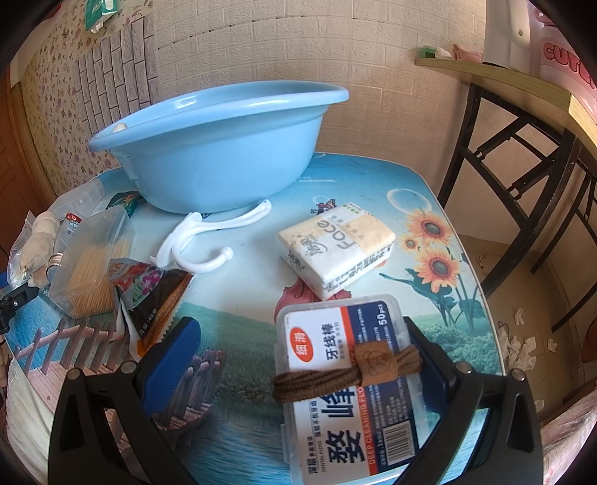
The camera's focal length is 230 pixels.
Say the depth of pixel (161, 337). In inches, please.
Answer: 4.1 inches
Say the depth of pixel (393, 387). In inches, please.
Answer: 2.7 inches
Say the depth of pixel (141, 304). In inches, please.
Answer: 3.9 inches
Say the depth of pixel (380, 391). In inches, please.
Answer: 2.6 inches
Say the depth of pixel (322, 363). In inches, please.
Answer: 2.9 inches
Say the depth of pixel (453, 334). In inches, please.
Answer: 4.2 inches
